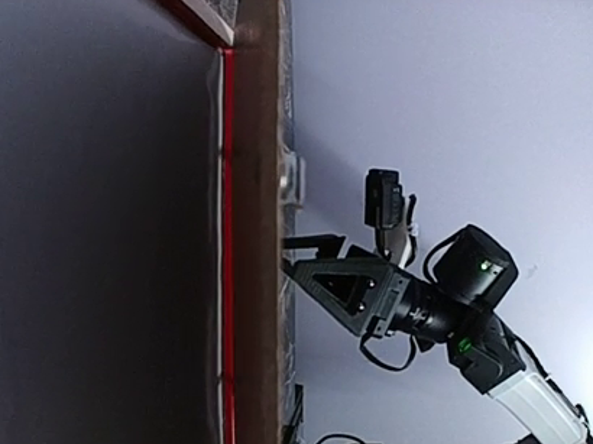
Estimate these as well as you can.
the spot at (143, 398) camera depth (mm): 244
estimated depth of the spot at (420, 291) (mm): 467
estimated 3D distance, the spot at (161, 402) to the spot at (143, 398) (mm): 23
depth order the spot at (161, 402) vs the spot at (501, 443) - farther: spot at (501, 443)
